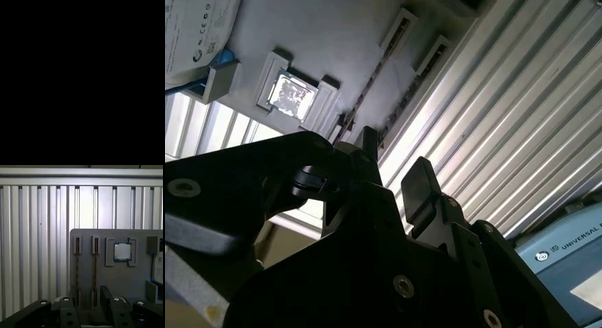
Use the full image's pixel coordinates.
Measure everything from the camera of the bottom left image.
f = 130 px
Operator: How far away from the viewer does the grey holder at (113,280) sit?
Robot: 28.1 cm
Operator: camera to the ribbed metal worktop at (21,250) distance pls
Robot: 28.2 cm
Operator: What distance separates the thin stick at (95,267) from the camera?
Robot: 27.7 cm
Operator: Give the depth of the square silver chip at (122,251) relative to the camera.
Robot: 26.7 cm
